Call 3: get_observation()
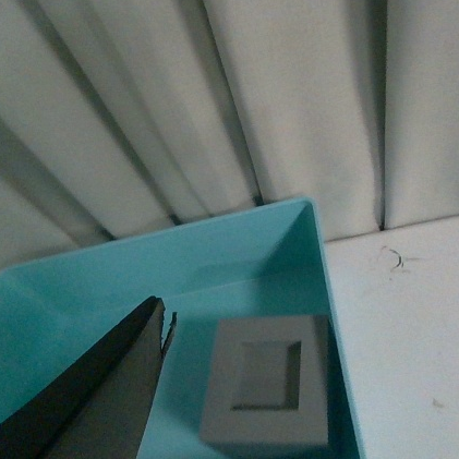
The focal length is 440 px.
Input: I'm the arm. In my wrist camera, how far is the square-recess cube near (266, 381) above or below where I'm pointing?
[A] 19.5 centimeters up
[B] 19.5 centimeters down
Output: [B] 19.5 centimeters down
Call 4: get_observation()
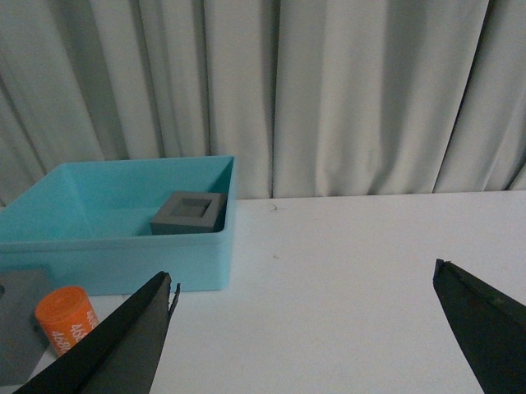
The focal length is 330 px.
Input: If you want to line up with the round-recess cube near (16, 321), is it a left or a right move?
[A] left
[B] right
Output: [A] left
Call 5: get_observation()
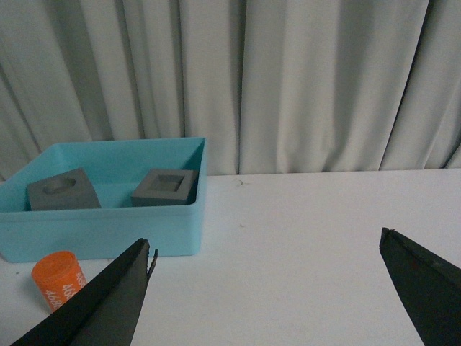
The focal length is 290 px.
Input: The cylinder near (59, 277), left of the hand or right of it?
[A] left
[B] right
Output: [A] left
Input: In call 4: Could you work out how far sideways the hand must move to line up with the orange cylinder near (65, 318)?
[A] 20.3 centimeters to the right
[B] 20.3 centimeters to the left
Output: [B] 20.3 centimeters to the left
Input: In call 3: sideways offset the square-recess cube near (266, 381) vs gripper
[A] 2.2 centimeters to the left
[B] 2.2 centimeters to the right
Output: [A] 2.2 centimeters to the left
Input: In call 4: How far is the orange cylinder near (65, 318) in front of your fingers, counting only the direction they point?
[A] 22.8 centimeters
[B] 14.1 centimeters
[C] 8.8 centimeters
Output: [B] 14.1 centimeters
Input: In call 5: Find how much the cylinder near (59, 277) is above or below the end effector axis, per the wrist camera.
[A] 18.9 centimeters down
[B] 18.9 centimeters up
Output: [A] 18.9 centimeters down
